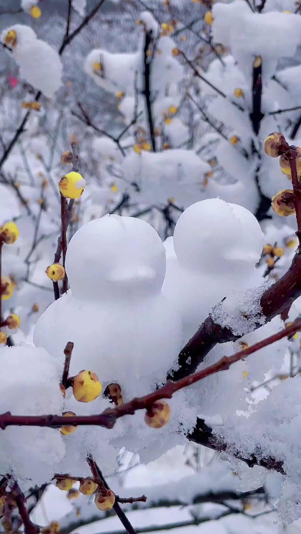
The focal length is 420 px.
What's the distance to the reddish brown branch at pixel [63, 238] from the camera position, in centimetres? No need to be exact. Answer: 23 centimetres, roughly.
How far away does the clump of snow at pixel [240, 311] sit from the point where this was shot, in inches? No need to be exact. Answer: Looks like 6 inches.
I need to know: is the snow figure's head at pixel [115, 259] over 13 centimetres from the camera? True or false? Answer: True
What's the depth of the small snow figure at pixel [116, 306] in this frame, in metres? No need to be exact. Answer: 0.19 metres from the camera.
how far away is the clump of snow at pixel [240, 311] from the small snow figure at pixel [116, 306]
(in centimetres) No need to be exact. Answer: It's about 6 centimetres.
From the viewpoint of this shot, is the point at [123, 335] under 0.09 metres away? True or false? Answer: False
